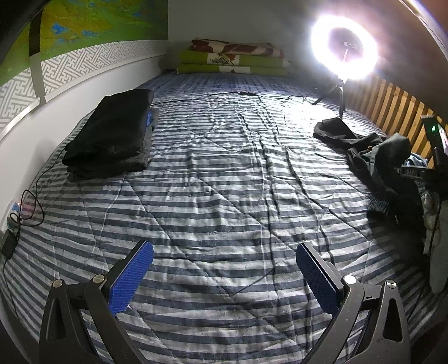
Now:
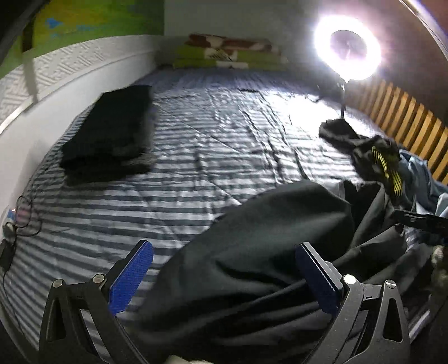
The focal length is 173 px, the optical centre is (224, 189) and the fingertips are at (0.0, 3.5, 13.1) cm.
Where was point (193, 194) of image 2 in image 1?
[182, 189]
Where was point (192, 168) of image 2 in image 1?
[183, 166]
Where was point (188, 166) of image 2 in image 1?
[180, 164]
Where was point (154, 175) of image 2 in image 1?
[148, 172]
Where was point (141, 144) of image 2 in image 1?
[138, 144]
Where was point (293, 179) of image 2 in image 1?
[280, 176]
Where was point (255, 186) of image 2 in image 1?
[241, 182]
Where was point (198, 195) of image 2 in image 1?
[186, 190]
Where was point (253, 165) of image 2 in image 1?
[241, 163]
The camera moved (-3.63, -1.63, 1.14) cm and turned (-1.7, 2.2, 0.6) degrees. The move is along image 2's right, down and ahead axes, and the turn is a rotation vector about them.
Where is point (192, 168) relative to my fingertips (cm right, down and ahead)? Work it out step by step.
Match in image 1: (183, 166)
Lens distortion: small
Corrected for the turn = (183, 166) rotated by (1.7, -2.2, -0.6) degrees = (175, 161)
Shift in x = 175 − 192 = -17 px
Pixels from centre = 175 − 224 = -49 px
Depth = (focal length × move right − pixels from centre × move ahead) / shift = (173 × (-3.63) − (-49) × 1.14) / (-17) = (-627.99 − (-55.86)) / (-17) = -572.13 / (-17) = 33.7 cm
Right of the camera ≈ -6.4 cm
Down from the camera ≈ -4.1 cm
From the fingertips = (right, down, depth) − fingertips = (-6.4, -4.1, 33.7) − (0.0, 3.5, 13.1) = (-6.4, -7.6, 20.6) cm
Between the fingers? no
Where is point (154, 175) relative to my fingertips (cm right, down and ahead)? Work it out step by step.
Match in image 1: (148, 172)
Lens distortion: too large to triangulate
Depth ≈ 32.6 cm
Right of the camera ≈ -14.0 cm
Down from the camera ≈ -2.8 cm
From the fingertips = (right, down, depth) − fingertips = (-14.0, -2.8, 32.6) − (0.0, 3.5, 13.1) = (-14.0, -6.3, 19.5) cm
Between the fingers? no
